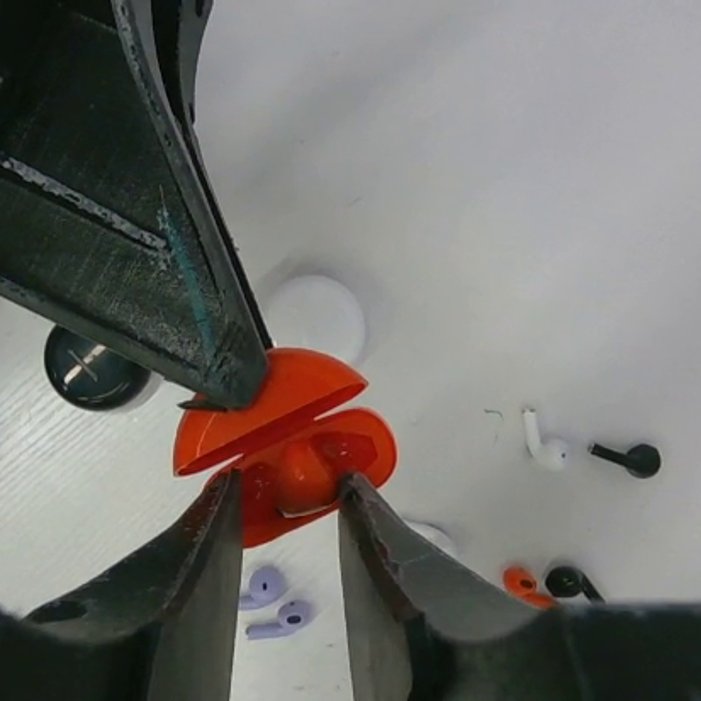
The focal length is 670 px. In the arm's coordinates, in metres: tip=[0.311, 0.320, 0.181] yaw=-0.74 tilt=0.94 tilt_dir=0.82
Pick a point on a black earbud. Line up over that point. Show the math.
Black earbud: at (564, 581)
Going straight down, the gripper lands at: (290, 483)
Error right in the image ≈ 0.131 m
Error up in the image ≈ -0.055 m
Image right, in the arm's axes = (cos(yaw), sin(yaw)) = (cos(-0.74), sin(-0.74)) = (0.738, -0.674)
Image up, in the arm's axes = (-sin(yaw), cos(yaw)) = (0.674, 0.738)
Move = error right * image right + error up * image up = 0.131 * (0.738, -0.674) + (-0.055) * (0.674, 0.738) = (0.060, -0.129) m
Goal = tip + move = (0.311, 0.320) + (0.060, -0.129) = (0.371, 0.191) m
Distance to move = sqrt(0.060^2 + (-0.129)^2) = 0.142 m
Lined up already (within 0.02 m)? 0.142 >= 0.02, so no
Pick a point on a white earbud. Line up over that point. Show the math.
White earbud: at (549, 450)
Going straight down, the gripper lands at: (290, 483)
Error right in the image ≈ 0.124 m
Error up in the image ≈ 0.006 m
Image right, in the arm's axes = (cos(yaw), sin(yaw)) = (cos(-0.74), sin(-0.74)) = (0.738, -0.674)
Image up, in the arm's axes = (-sin(yaw), cos(yaw)) = (0.674, 0.738)
Move = error right * image right + error up * image up = 0.124 * (0.738, -0.674) + 0.006 * (0.674, 0.738) = (0.096, -0.079) m
Goal = tip + move = (0.311, 0.320) + (0.096, -0.079) = (0.407, 0.241) m
Distance to move = sqrt(0.096^2 + (-0.079)^2) = 0.124 m
Lined up already (within 0.02 m)? 0.124 >= 0.02, so no
